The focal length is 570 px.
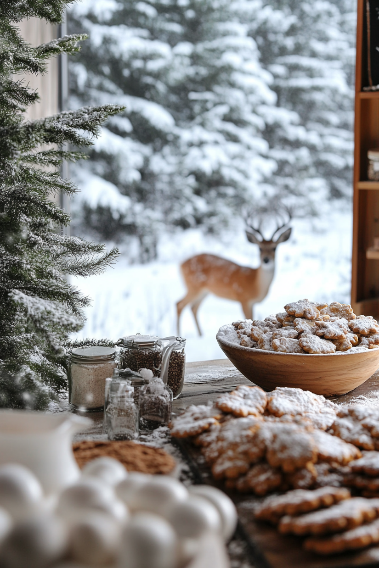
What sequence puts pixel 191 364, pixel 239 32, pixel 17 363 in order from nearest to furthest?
pixel 17 363, pixel 191 364, pixel 239 32

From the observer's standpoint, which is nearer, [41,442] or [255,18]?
[41,442]

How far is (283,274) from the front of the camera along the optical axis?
5304 millimetres

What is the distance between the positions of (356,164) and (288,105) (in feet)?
10.3

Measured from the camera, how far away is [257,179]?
5.18m

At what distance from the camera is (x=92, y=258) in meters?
1.14

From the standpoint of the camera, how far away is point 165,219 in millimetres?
5064

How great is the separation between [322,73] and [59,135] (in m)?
4.75

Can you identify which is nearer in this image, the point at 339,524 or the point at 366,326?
the point at 339,524

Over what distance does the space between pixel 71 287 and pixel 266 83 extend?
4.54 m

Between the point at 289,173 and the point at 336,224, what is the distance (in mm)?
672

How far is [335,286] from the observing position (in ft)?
17.6

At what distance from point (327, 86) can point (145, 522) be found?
17.4 ft

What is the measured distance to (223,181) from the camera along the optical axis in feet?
16.9

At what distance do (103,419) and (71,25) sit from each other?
4676 millimetres

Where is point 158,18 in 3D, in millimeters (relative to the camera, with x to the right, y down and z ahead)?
(-266, -2303, 4947)

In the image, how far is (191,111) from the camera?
506cm

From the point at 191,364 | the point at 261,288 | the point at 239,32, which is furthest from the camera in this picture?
the point at 239,32

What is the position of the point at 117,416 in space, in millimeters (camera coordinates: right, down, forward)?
(-111, 207, 890)

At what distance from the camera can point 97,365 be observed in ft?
3.40

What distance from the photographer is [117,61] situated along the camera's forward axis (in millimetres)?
4971

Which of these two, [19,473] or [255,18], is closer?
[19,473]

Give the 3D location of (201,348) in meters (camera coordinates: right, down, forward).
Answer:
(0.09, 0.51, 4.51)
